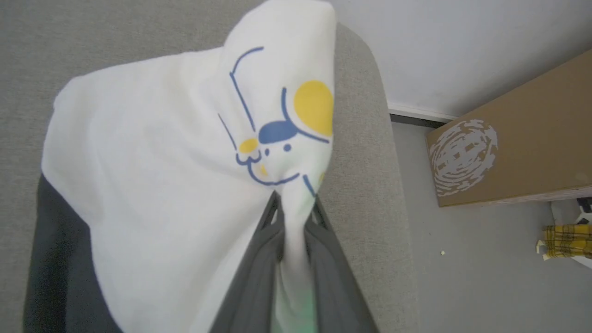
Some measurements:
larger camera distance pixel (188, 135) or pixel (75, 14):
pixel (75, 14)
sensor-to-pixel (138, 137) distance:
12.7 cm
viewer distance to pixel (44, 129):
14.7 cm
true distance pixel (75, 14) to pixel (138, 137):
15.3 cm
